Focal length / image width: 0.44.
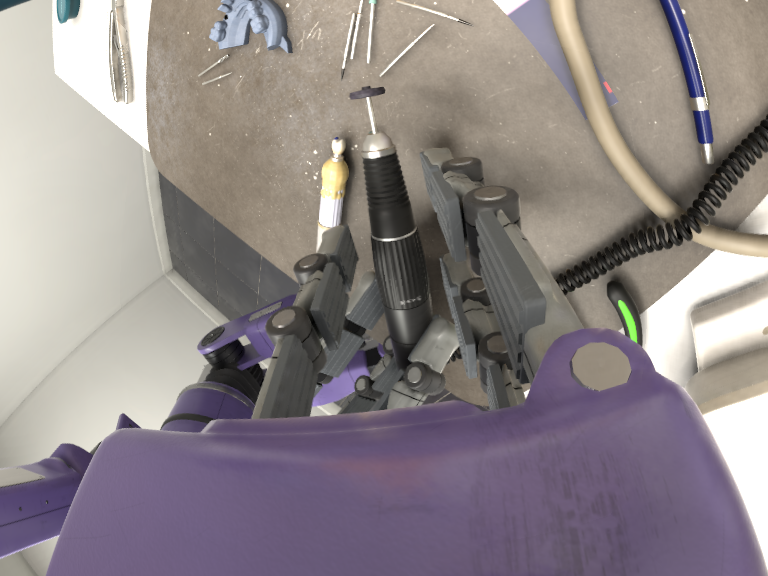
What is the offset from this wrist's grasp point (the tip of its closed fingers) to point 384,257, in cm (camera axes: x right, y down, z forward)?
(-0.4, 0.1, 1.2)

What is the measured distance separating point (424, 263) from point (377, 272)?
0.024 meters

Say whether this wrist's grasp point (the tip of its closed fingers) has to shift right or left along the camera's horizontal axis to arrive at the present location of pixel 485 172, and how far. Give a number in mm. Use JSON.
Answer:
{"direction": "right", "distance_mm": 53}

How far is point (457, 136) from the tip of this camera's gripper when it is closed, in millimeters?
81

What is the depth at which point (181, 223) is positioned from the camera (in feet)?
6.490

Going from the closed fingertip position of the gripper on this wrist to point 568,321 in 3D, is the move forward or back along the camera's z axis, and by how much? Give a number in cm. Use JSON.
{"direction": "back", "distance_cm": 9.9}

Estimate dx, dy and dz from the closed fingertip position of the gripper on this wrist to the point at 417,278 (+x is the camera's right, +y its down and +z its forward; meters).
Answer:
(0.012, 0.011, 0.018)

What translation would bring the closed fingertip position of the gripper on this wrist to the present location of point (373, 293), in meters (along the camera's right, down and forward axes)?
(-0.010, 0.018, 0.041)

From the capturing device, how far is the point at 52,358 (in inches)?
61.38

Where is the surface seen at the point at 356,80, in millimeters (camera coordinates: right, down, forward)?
(-16, -124, 174)

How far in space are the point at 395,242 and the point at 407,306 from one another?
0.118 feet

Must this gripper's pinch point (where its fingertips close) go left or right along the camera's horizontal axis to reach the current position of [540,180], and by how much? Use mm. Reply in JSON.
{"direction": "right", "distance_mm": 80}

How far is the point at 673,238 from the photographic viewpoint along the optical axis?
0.382 feet

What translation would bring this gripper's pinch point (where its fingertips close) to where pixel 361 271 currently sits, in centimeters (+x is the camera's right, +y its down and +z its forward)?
(-2.2, 0.2, 12.3)

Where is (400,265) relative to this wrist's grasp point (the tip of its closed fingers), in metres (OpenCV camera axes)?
(0.004, 0.005, 0.012)

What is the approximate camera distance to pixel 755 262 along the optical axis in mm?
108

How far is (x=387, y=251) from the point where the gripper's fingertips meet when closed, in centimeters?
1.0

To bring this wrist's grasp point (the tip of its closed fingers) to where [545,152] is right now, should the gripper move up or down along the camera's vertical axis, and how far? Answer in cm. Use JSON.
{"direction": "up", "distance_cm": 5.5}

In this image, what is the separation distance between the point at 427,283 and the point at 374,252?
0.107 ft

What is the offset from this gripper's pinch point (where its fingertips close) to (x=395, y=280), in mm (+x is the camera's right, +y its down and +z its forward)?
(1, 12, 16)
